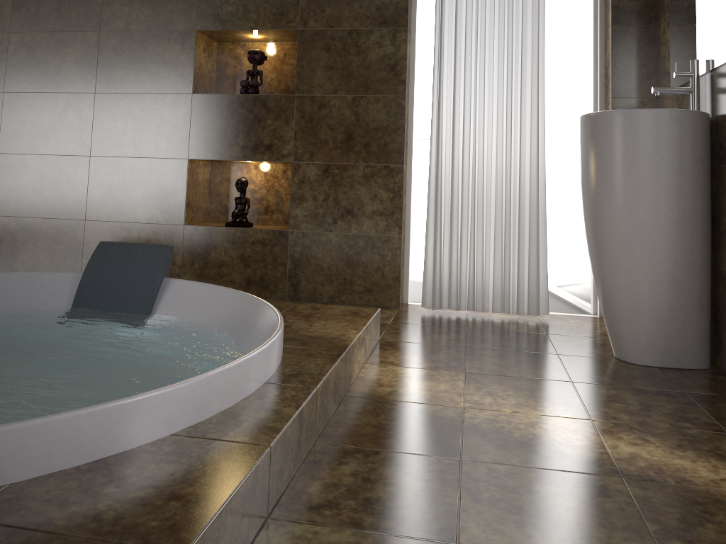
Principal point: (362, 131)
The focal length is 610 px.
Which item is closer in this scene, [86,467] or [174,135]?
[86,467]

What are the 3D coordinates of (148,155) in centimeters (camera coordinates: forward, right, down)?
(337, -118, 13)

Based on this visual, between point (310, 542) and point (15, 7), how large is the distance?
354 centimetres

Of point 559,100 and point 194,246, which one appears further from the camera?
point 559,100

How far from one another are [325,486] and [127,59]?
279 cm

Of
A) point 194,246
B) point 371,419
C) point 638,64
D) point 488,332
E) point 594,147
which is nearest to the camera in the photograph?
point 371,419

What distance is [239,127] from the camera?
329 cm

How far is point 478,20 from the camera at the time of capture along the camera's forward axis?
122 inches

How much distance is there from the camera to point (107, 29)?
349 centimetres

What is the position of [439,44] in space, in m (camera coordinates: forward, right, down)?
(3.10, 0.39, -0.44)

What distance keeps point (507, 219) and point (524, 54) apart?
2.68ft

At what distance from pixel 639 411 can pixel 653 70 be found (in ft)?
5.77

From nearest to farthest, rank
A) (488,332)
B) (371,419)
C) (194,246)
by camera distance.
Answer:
(371,419)
(488,332)
(194,246)

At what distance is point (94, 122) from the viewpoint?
11.3 feet

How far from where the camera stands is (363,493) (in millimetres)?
1189

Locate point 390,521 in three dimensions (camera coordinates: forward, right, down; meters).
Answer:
(1.09, 0.05, 0.70)

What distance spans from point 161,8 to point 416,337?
2255 millimetres

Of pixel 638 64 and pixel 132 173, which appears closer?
pixel 638 64

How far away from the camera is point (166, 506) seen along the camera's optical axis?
2.90 feet

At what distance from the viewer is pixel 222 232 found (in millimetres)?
3251

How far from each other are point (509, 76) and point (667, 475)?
1985mm

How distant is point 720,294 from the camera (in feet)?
6.98

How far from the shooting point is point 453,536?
1052mm
